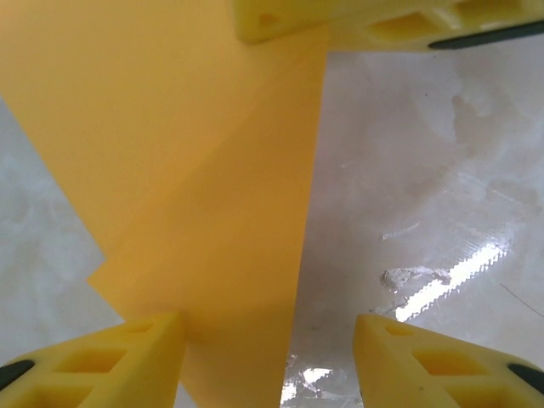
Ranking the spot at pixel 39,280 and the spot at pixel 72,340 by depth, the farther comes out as the spot at pixel 39,280.
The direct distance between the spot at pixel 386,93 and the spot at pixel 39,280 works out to 5.4 inches.
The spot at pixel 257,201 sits 4.2 inches from the camera.
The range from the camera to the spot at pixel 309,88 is 4.0 inches.
